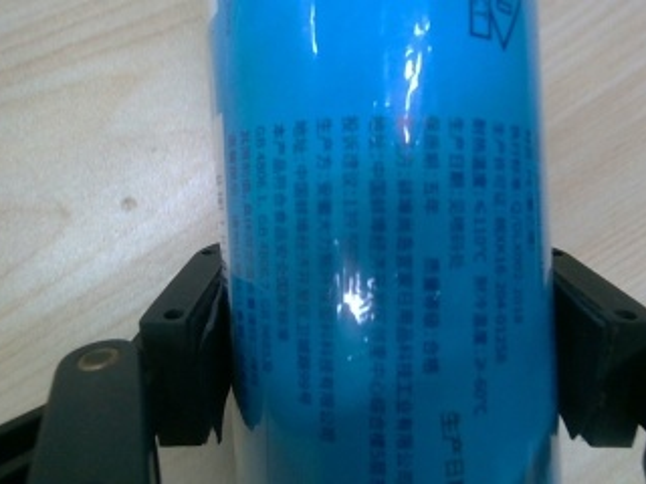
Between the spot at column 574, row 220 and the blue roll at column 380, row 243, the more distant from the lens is the spot at column 574, row 220.
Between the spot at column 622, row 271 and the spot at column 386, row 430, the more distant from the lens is the spot at column 622, row 271.
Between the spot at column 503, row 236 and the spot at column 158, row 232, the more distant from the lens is the spot at column 158, row 232.
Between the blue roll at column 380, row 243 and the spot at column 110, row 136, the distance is 87 millimeters.
